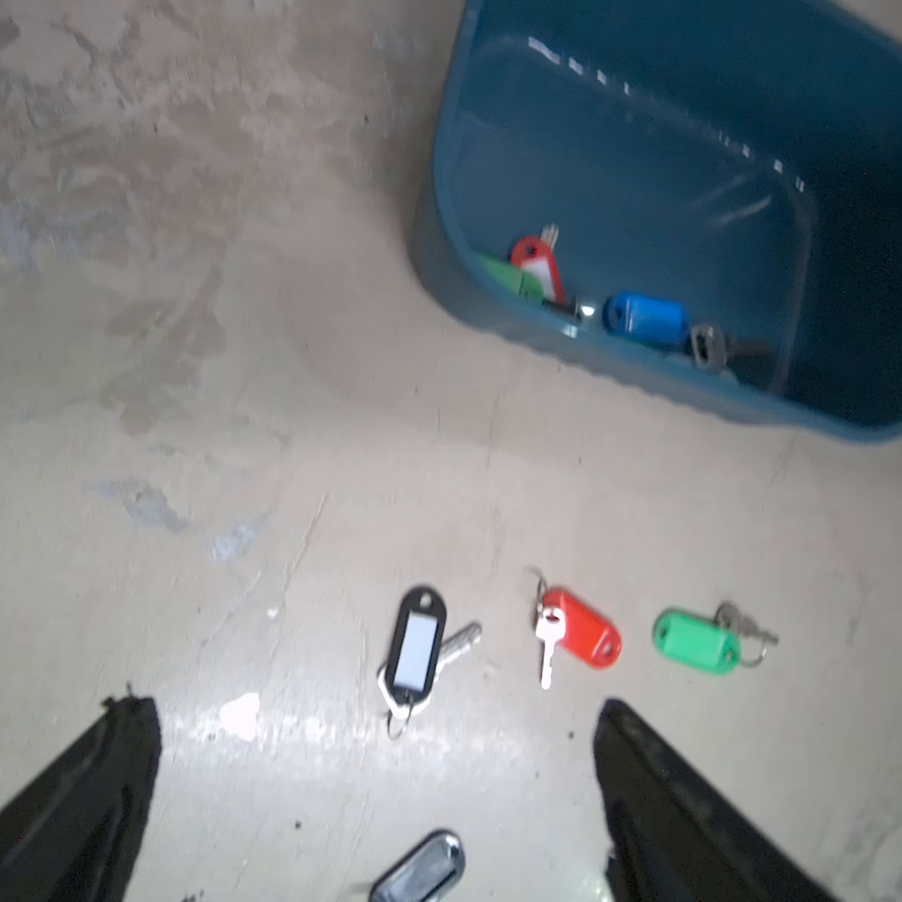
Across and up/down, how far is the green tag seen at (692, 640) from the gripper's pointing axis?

right by 16.1 centimeters / down by 11.5 centimeters

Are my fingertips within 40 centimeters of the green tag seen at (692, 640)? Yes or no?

yes

